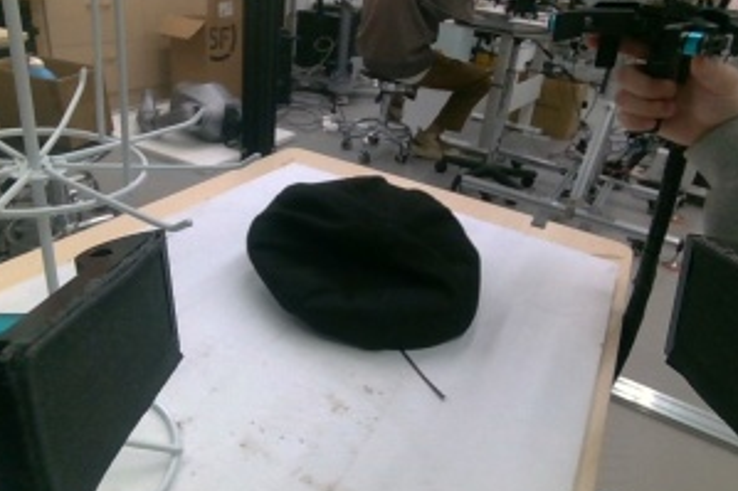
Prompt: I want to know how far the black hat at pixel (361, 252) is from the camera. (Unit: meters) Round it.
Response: 0.51

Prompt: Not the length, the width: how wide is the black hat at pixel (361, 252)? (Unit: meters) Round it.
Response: 0.22

